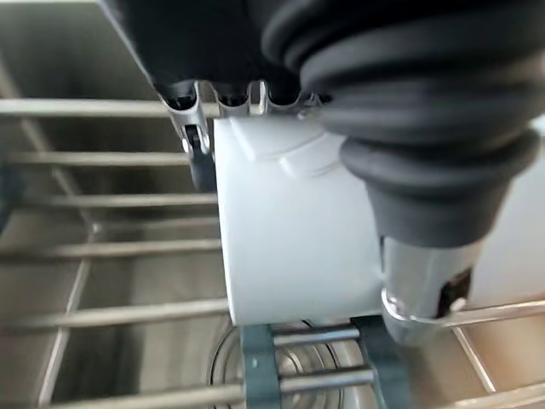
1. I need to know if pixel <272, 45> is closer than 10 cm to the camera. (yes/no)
yes
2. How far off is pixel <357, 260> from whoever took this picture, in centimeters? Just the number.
8.6
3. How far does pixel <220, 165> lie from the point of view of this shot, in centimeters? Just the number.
8.8
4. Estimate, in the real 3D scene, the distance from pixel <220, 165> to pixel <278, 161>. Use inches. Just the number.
0.8
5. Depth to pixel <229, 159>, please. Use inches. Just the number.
3.4
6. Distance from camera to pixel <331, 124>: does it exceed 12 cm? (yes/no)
no
